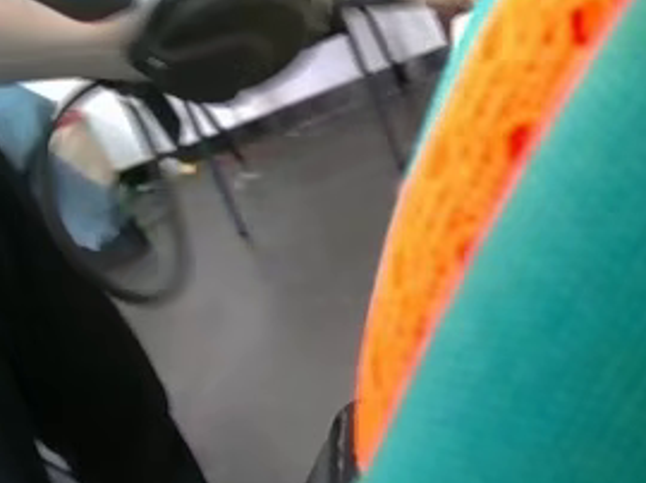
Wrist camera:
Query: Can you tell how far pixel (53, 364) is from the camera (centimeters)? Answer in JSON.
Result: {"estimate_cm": 93.9}
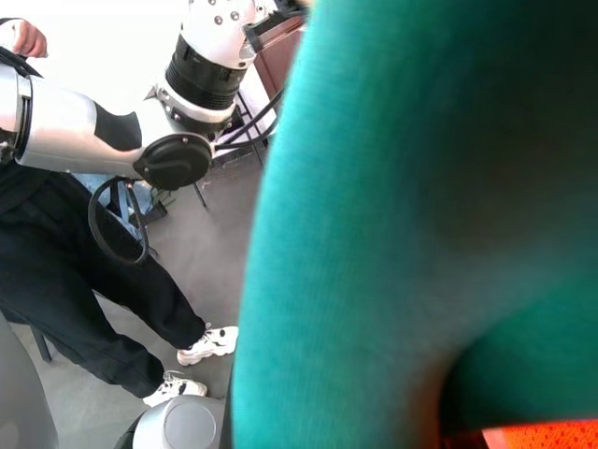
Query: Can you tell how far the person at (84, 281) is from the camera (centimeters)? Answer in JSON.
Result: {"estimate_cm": 92.1}
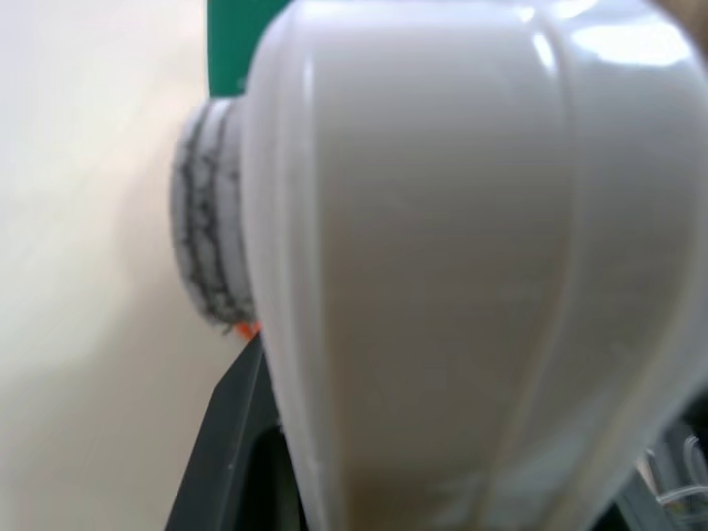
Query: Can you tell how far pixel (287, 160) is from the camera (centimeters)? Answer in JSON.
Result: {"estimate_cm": 5.7}
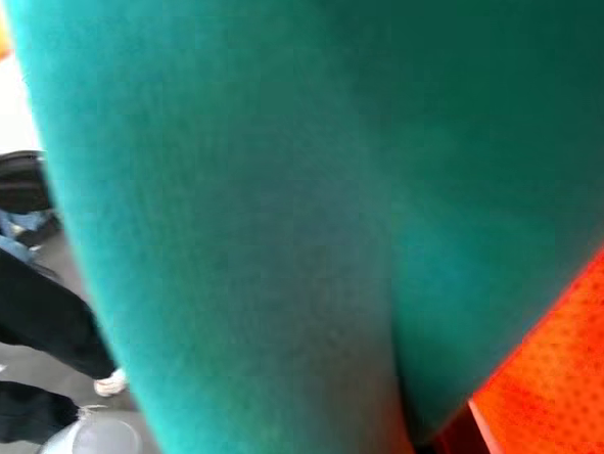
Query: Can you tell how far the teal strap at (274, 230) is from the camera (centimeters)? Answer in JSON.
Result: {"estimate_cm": 4.9}
